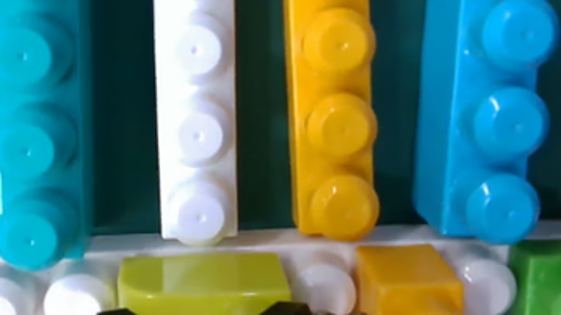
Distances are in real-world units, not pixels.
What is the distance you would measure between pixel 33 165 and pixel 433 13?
16.8 cm

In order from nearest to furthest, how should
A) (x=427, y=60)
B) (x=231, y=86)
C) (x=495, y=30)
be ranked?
1. (x=495, y=30)
2. (x=231, y=86)
3. (x=427, y=60)

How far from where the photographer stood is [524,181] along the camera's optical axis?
0.867 feet

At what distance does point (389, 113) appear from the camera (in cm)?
31.1

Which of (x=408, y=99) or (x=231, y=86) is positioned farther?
(x=408, y=99)

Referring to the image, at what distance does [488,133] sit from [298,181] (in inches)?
2.88

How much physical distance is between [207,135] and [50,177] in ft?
0.193

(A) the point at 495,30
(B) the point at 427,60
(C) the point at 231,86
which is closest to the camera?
(A) the point at 495,30

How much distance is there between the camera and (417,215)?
12.68 inches

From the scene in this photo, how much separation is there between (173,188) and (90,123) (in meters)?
0.043

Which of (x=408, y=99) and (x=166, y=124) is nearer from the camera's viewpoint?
(x=166, y=124)

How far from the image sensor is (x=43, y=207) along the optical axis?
0.238 meters

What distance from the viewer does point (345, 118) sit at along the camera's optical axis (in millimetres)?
267

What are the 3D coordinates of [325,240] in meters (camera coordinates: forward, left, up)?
(0.293, -0.018, -0.034)

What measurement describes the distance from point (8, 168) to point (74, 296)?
5.8 centimetres

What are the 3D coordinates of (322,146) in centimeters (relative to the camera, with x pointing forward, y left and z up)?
(26.9, -1.6, 0.4)

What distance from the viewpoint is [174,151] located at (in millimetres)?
264

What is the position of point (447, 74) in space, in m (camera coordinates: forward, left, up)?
(0.278, -0.063, 0.032)

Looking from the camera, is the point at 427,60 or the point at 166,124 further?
the point at 427,60

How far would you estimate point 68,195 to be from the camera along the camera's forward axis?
253 mm

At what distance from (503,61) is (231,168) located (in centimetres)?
10.7

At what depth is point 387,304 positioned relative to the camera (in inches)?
10.28

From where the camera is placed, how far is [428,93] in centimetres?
29.8
